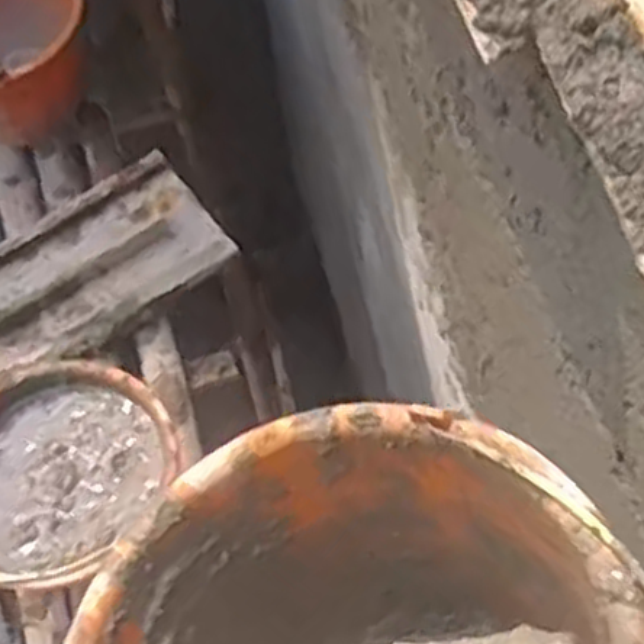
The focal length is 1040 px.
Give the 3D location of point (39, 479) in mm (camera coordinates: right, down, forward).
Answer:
(-338, 189, 1253)

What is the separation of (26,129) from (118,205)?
0.188 meters

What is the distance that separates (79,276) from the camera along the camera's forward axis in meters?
1.530

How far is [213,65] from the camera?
2.722 metres

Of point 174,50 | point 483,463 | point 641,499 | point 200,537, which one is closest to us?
point 483,463

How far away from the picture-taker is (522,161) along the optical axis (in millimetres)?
798

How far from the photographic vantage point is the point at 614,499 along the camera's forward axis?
2.459 ft

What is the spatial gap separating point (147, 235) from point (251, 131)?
1366 mm

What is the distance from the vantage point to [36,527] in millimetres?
1225

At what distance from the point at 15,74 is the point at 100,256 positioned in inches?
10.71

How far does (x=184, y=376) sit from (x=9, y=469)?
330 millimetres

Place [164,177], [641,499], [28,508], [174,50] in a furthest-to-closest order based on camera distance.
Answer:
[174,50]
[164,177]
[28,508]
[641,499]

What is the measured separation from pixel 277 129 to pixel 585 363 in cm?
218.8

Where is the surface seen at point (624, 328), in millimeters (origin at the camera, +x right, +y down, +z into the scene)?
(189, 4, 647)

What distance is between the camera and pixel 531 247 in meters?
0.802

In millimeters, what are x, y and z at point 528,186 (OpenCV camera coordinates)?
(156, -101, 795)

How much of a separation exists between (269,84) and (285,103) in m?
0.117

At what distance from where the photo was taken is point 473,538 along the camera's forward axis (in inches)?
22.54

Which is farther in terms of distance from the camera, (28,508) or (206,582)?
(28,508)

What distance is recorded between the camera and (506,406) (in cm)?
102.5

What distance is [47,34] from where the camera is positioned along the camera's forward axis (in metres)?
1.660

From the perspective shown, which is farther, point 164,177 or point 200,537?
point 164,177

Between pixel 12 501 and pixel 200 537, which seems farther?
pixel 12 501
